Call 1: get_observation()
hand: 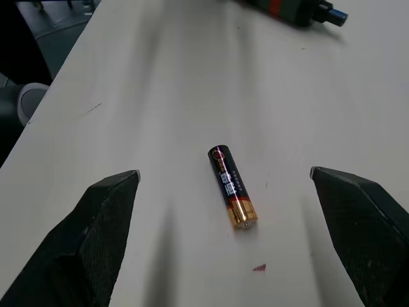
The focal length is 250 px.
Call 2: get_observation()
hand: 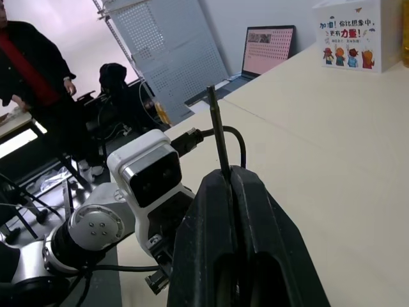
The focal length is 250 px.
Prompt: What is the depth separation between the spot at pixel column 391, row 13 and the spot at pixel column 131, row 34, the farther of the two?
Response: 859 millimetres

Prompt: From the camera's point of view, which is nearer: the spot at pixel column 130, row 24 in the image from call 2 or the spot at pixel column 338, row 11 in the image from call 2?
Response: The spot at pixel column 338, row 11 in the image from call 2

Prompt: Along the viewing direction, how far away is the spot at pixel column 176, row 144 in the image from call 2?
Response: 200 millimetres

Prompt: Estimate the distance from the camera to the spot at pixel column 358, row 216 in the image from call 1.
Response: 72 millimetres

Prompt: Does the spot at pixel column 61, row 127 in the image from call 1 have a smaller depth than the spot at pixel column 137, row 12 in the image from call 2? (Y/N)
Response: Y

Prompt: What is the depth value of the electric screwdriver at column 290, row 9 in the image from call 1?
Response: 217 millimetres

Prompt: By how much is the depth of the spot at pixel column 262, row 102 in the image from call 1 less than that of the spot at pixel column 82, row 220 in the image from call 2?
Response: 84 millimetres

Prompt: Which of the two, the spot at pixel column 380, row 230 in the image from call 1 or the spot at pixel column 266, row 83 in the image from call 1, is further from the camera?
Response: The spot at pixel column 266, row 83 in the image from call 1

